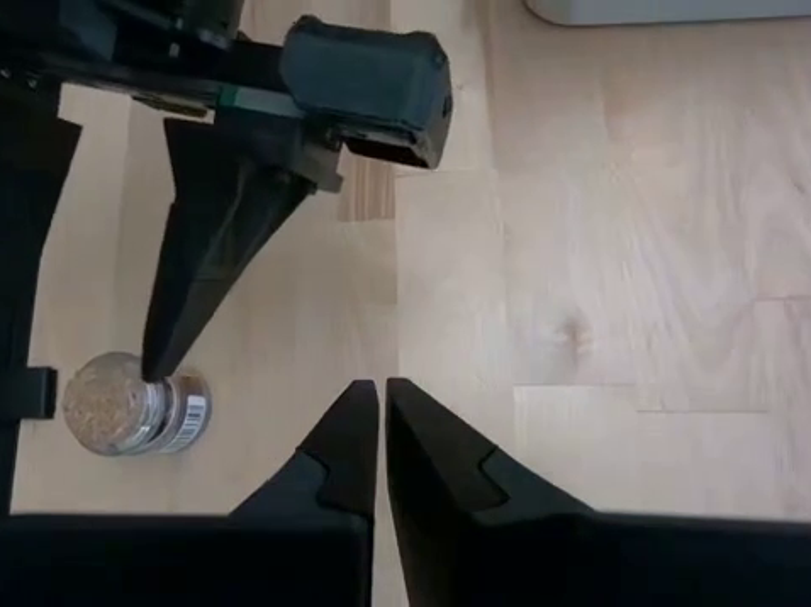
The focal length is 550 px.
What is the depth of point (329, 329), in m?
0.25
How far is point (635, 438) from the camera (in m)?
0.21
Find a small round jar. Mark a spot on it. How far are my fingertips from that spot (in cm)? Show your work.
Where the fingertips would meet: at (380, 397), depth ≈ 10.9 cm
Small round jar: at (131, 417), depth ≈ 19.6 cm
Forward = object depth - fingertip depth = 19.6 - 10.9 = 8.7 cm
Right of the fingertips ≈ -8.1 cm
Down from the fingertips ≈ 2.2 cm
Straight-line distance = √(forward² + right² + down²) = √(8.7² + (-8.1)² + 2.2²) = 12.1 cm
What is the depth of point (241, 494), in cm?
23.9
